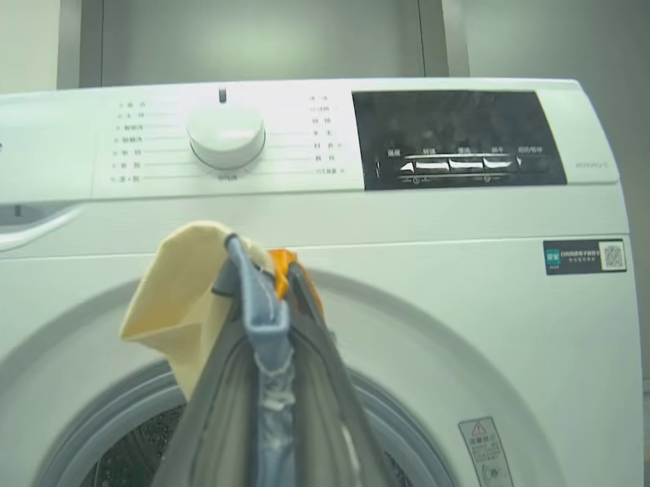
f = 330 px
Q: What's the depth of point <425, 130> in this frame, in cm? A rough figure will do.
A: 24 cm.
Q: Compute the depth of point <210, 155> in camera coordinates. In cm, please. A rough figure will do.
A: 21 cm.
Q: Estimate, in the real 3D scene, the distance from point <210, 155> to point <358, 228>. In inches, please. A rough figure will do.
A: 4 in.
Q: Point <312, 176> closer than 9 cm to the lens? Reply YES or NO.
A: NO.
